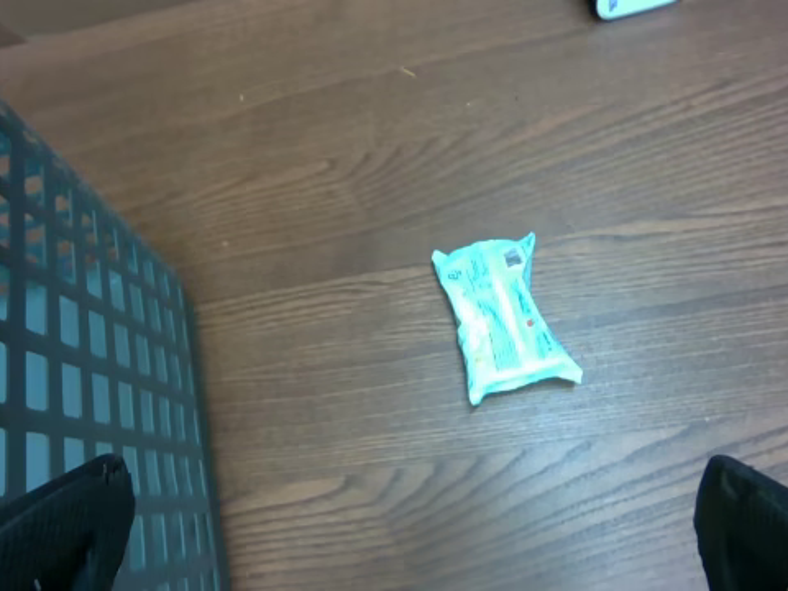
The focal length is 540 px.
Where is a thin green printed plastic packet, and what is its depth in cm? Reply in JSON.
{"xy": [514, 355], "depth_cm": 38.8}
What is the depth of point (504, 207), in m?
0.458
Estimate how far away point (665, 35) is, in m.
0.491
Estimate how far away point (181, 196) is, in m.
0.514
